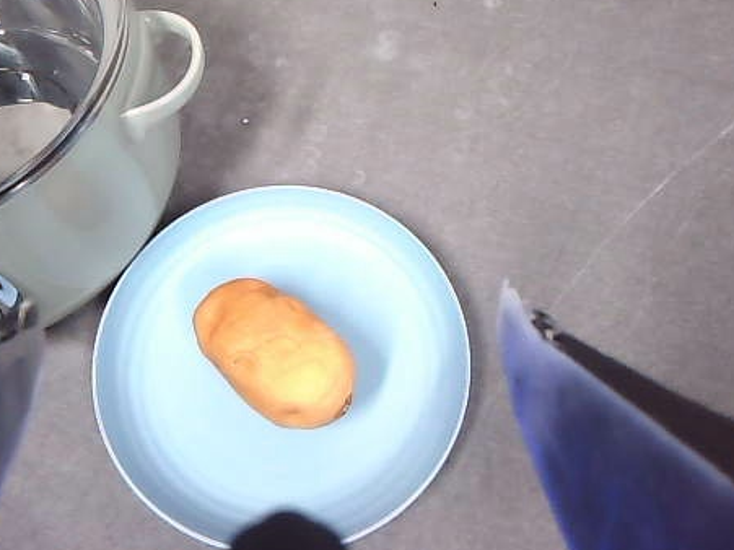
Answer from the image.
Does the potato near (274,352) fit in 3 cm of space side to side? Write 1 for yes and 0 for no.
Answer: 0
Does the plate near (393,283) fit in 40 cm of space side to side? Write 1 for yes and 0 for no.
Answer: 1
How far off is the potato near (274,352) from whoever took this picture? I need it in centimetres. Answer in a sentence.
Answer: Looking through the camera, the potato near (274,352) is about 35.3 cm away.
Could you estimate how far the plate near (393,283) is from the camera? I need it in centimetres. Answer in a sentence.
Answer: In this image, the depth of the plate near (393,283) is roughly 41.8 cm.
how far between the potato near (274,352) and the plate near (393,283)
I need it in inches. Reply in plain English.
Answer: Straight-line distance, the potato near (274,352) to the plate near (393,283): 3.8 in.
